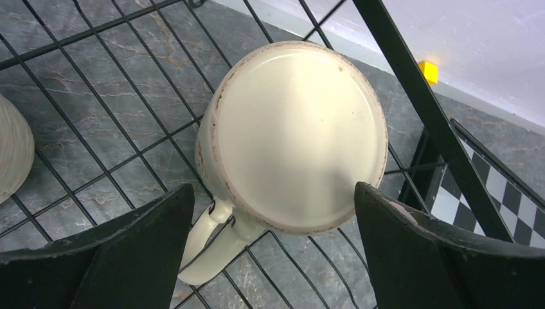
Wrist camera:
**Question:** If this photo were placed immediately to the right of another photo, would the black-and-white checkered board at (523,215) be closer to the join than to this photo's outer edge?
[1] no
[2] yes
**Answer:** [1]

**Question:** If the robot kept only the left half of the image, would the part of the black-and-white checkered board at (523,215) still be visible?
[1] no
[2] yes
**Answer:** [1]

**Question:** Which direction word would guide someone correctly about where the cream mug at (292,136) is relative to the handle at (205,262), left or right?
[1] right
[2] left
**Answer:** [1]

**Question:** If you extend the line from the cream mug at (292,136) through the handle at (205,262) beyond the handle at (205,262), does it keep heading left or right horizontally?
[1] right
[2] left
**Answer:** [2]

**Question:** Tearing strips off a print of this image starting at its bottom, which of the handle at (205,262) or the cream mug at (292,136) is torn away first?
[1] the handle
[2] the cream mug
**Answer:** [1]

